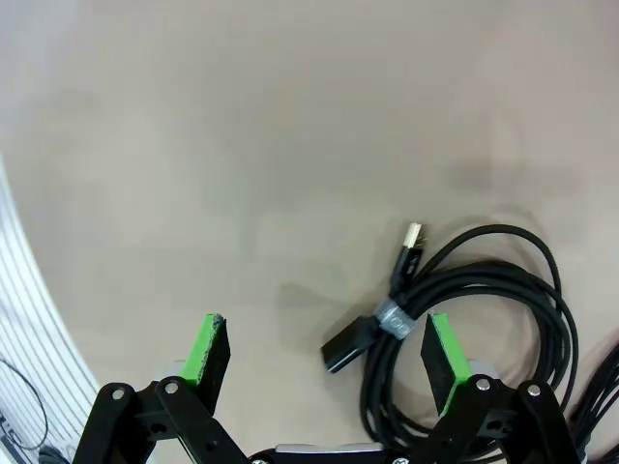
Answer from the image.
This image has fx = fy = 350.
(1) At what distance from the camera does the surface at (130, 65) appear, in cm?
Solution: 17.6
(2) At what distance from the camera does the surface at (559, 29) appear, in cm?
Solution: 15.0
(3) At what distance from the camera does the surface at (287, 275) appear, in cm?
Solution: 18.7
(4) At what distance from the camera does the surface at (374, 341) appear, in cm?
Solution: 17.3
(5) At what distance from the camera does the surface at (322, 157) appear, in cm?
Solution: 17.6
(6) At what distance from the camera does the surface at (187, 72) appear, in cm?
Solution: 17.5
